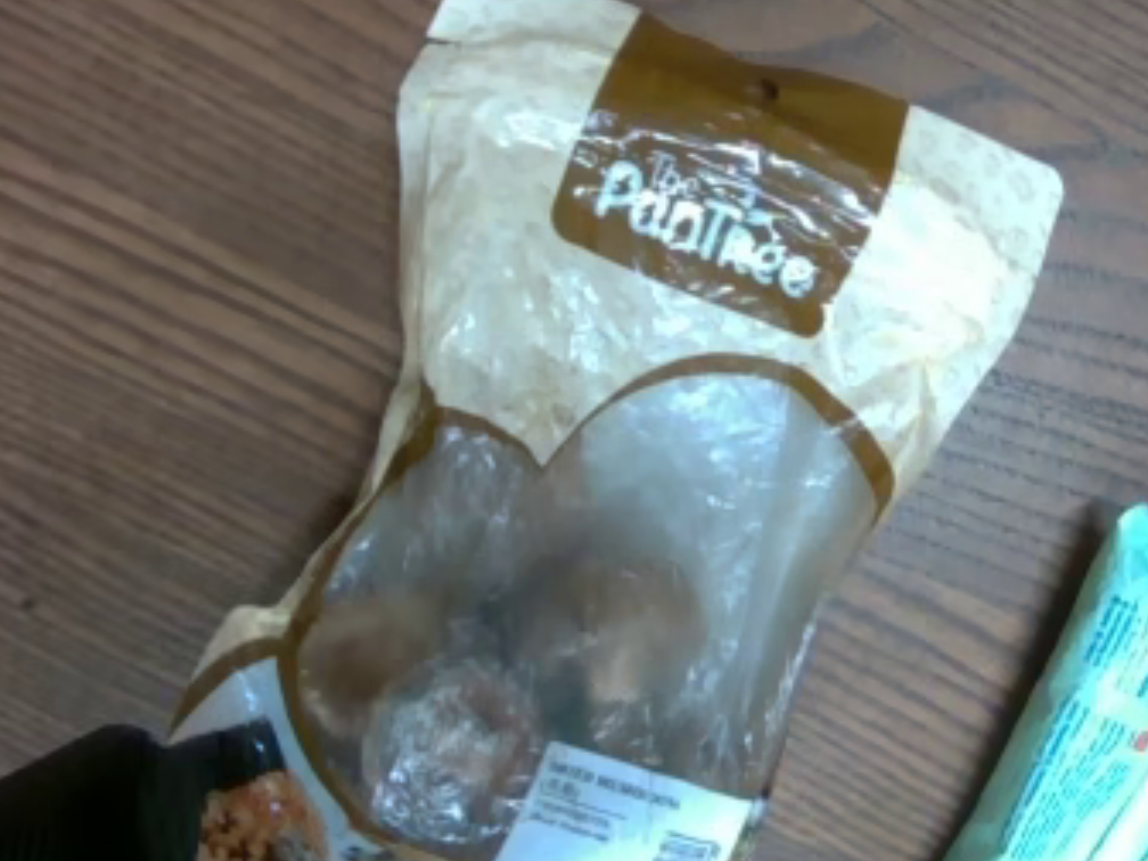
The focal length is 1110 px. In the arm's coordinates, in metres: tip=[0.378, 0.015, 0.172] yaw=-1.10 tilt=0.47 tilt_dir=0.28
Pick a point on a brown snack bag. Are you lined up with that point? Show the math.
Brown snack bag: pixel (726, 247)
Spot straight below the gripper: (643, 560)
Error right in the image ≈ 0.018 m
Error up in the image ≈ 0.069 m
Image right, in the arm's axes = (cos(yaw), sin(yaw)) = (cos(-1.10), sin(-1.10)) = (0.454, -0.891)
Image up, in the arm's axes = (-sin(yaw), cos(yaw)) = (0.891, 0.454)
Move = error right × image right + error up × image up = 0.018 × (0.454, -0.891) + 0.069 × (0.891, 0.454) = (0.070, 0.015) m
Target = tip + move = (0.378, 0.015) + (0.070, 0.015) = (0.448, 0.030) m
Distance to move = √(0.070² + 0.015²) = 0.072 m
Lined up (within 0.02 m)? 0.072 ≥ 0.02, so no
